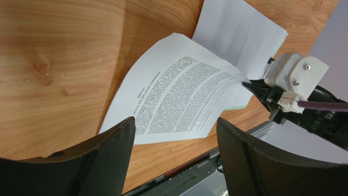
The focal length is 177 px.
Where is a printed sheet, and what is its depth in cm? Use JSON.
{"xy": [183, 98], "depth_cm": 32.3}
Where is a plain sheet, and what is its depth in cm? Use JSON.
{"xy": [241, 32], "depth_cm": 32.6}
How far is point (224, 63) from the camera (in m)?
0.336
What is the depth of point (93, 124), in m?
0.236
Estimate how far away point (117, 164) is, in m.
0.101
